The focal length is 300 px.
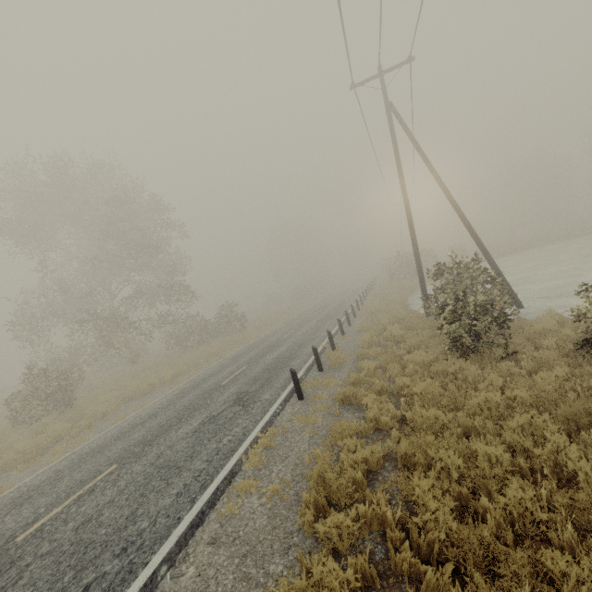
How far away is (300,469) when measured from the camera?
600 centimetres

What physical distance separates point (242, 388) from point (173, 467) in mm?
4495

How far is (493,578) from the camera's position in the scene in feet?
11.1

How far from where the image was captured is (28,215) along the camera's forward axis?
21141mm

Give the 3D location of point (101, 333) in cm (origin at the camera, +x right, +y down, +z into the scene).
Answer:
(-1440, 277, 2189)

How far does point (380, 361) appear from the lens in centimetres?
998

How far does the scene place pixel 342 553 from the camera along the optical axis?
156 inches

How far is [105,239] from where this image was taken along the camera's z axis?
23250 mm

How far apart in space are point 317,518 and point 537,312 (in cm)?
1254

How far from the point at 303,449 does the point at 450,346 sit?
4.86 meters

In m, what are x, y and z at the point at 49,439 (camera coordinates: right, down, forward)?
(-10.11, 5.90, 12.14)

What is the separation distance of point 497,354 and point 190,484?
8415 mm

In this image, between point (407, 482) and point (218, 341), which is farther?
point (218, 341)

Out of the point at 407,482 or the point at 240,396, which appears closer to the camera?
the point at 407,482

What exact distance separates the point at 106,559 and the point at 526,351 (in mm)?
10024

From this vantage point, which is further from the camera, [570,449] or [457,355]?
[457,355]

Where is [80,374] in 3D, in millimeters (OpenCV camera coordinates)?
(-15996, 5814, 22016)

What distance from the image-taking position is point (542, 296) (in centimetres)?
1452

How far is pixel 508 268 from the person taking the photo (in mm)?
26422

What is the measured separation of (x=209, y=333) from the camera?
3078 cm

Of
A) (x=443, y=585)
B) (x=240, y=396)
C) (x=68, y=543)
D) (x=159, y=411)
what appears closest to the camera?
(x=443, y=585)

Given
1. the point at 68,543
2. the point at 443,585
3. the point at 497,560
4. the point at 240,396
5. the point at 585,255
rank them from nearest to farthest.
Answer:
the point at 443,585, the point at 497,560, the point at 68,543, the point at 240,396, the point at 585,255
